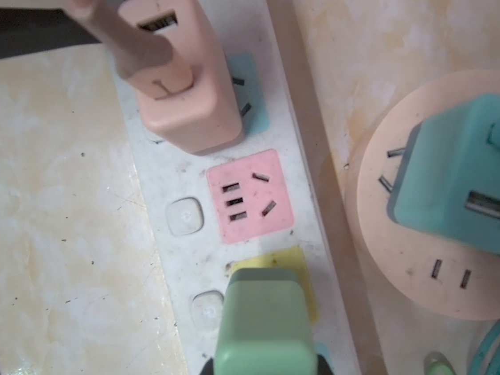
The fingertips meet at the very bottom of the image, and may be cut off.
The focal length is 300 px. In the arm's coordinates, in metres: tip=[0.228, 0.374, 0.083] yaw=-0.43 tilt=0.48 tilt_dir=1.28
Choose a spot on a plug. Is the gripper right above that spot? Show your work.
Plug: at (195, 119)
Where the gripper would land: (261, 372)
Error right in the picture ≈ -0.019 m
Error up in the picture ≈ 0.074 m
Picture right, in the arm's axes = (cos(yaw), sin(yaw)) = (cos(-0.43), sin(-0.43)) = (0.909, -0.417)
Picture up, in the arm's axes = (-sin(yaw), cos(yaw)) = (0.417, 0.909)
Move = error right × picture right + error up × picture up = -0.019 × (0.909, -0.417) + 0.074 × (0.417, 0.909) = (0.014, 0.075) m
Goal = tip + move = (0.228, 0.374) + (0.014, 0.075) = (0.242, 0.449) m
Length of the move = √(0.014² + 0.075²) = 0.076 m
Lined up (within 0.02 m)? 0.076 ≥ 0.02, so no
